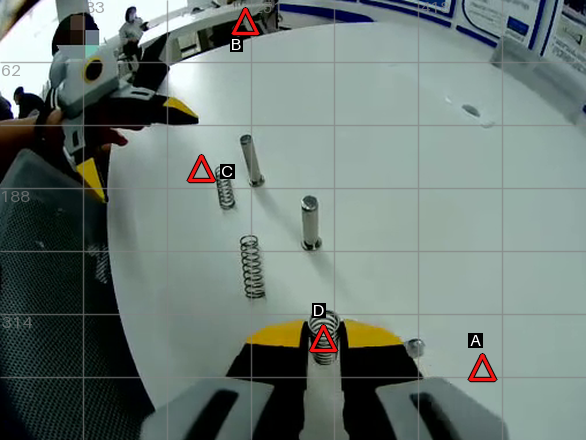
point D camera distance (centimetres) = 11.1
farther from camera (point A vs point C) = point C
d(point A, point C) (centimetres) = 35.4
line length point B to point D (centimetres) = 227.0
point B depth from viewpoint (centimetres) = 152.4
